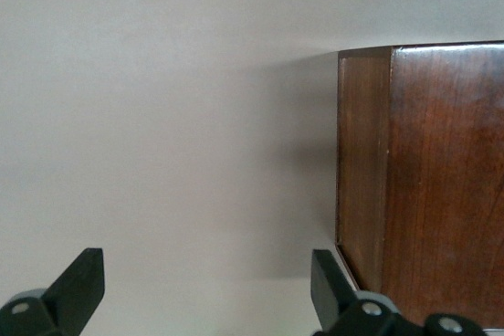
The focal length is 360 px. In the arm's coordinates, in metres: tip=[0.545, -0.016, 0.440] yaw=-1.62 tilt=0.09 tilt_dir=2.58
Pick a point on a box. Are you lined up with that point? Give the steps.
Box: at (446, 185)
Going straight down, the gripper lands at: (234, 128)
Gap right in the picture ≈ 0.242 m
Gap up in the picture ≈ -0.036 m
Picture right, in the arm's axes = (cos(yaw), sin(yaw)) = (cos(-1.62), sin(-1.62)) = (-0.049, -0.999)
Picture up, in the arm's axes = (-sin(yaw), cos(yaw)) = (0.999, -0.049)
Move = gap right · picture right + gap up · picture up = 0.242 · (-0.049, -0.999) + (-0.036) · (0.999, -0.049) = (-0.048, -0.240) m
Target = tip + move = (0.545, -0.016) + (-0.048, -0.240) = (0.497, -0.256) m
Distance to move = √((-0.048)² + (-0.240)²) = 0.245 m
Lined up (within 0.02 m)? 0.245 ≥ 0.02, so no
